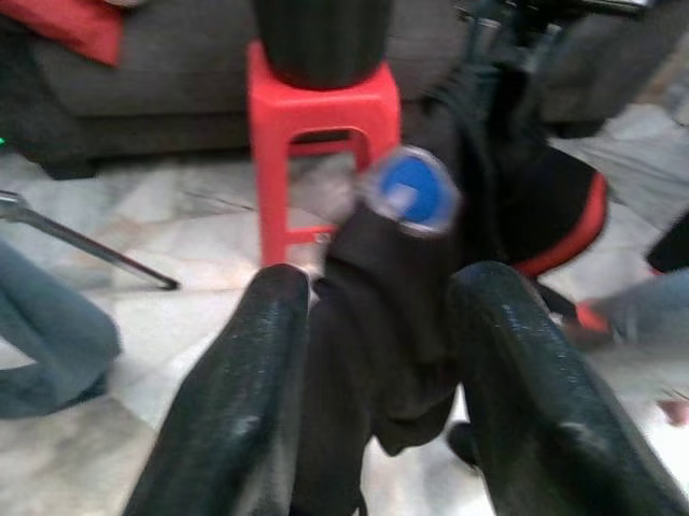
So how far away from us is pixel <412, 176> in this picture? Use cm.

22

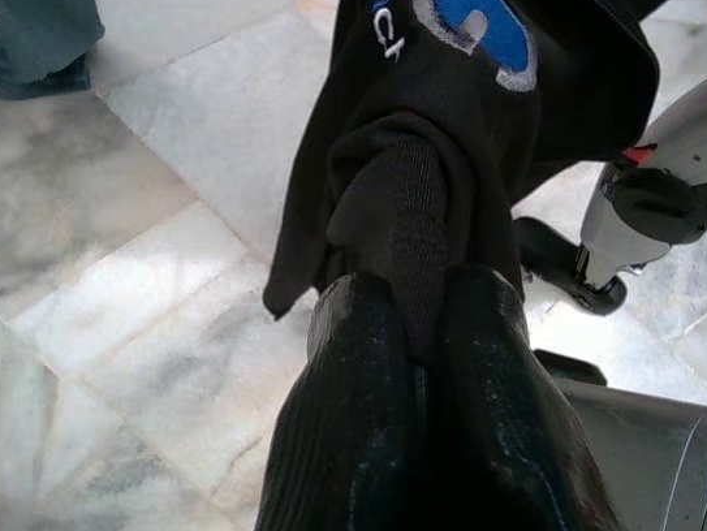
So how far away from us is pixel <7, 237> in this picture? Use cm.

70

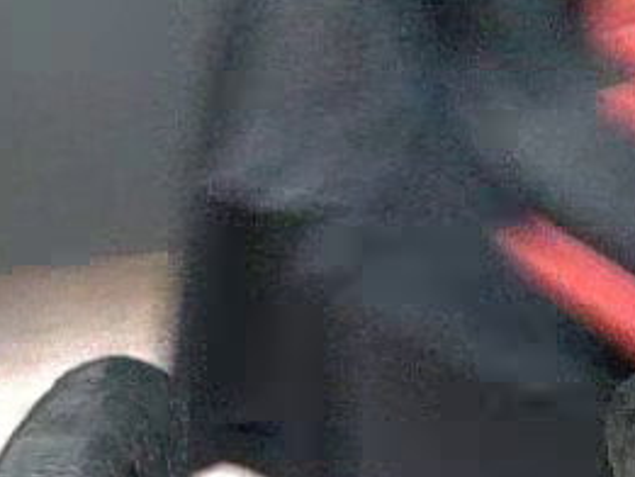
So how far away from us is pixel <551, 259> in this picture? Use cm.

20

